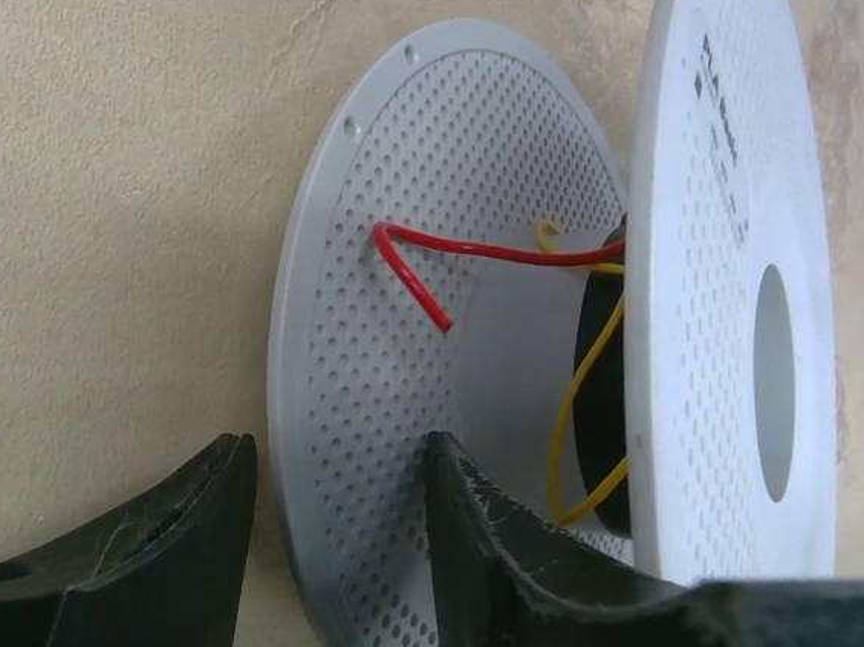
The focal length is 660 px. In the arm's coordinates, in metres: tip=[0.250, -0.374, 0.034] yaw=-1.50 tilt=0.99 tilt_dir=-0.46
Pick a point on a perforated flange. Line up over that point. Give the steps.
Perforated flange: pixel (464, 155)
Spot straight below the gripper: (323, 445)
Offset right in the image ≈ 0.049 m
Offset up in the image ≈ 0.075 m
Image right, in the arm's axes = (cos(yaw), sin(yaw)) = (cos(-1.50), sin(-1.50)) = (0.071, -0.997)
Image up, in the arm's axes = (-sin(yaw), cos(yaw)) = (0.997, 0.071)
Move = offset right × image right + offset up × image up = 0.049 × (0.071, -0.997) + 0.075 × (0.997, 0.071) = (0.078, -0.044) m
Goal = tip + move = (0.250, -0.374) + (0.078, -0.044) = (0.328, -0.418) m
Distance to move = √(0.078² + (-0.044)²) = 0.090 m
Lined up already (within 0.02 m)? 0.090 ≥ 0.02, so no
